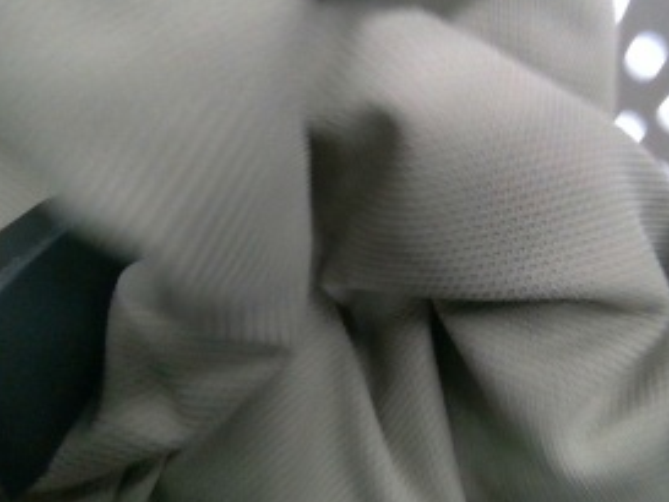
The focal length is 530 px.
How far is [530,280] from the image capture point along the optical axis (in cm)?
6.8

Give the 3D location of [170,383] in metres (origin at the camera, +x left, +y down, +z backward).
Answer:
(0.021, 0.017, -0.072)

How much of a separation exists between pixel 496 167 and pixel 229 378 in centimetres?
4.5

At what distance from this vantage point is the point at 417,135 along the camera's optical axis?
0.213ft

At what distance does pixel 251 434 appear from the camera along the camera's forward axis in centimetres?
7.8

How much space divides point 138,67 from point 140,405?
0.141ft

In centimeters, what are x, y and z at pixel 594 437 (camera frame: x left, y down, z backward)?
(-3.8, 2.7, -7.4)

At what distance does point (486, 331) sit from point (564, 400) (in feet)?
0.047

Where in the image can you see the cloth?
[395,322]

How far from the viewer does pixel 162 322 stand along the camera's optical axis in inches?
2.74

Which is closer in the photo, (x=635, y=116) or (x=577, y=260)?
(x=577, y=260)

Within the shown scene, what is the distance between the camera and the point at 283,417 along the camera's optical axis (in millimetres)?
78

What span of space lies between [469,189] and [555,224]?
0.012 meters

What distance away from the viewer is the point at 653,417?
0.075m

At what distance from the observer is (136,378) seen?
0.073 metres

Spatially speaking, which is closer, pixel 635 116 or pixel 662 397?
pixel 662 397

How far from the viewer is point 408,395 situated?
0.272 ft
